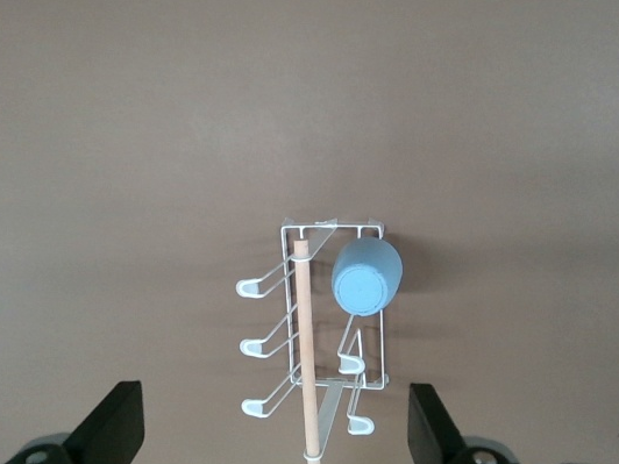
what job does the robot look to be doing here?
probably putting a cup on a rack or taking it off
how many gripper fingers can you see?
two
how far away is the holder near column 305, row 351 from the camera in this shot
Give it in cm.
Maybe 45 centimetres.
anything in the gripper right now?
no, it's empty
